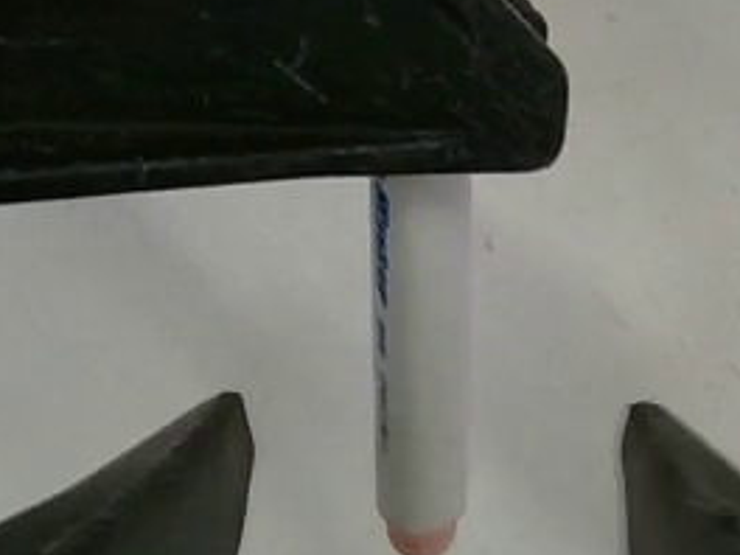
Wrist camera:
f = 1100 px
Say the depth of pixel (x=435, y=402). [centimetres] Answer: The depth is 13.9 centimetres.
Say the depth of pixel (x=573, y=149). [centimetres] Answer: The depth is 28.3 centimetres.
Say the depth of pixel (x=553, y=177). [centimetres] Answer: The depth is 28.4 centimetres.
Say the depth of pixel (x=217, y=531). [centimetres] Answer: The depth is 13.7 centimetres.
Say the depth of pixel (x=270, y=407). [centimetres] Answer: The depth is 30.2 centimetres.
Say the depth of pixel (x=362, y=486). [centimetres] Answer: The depth is 28.8 centimetres.
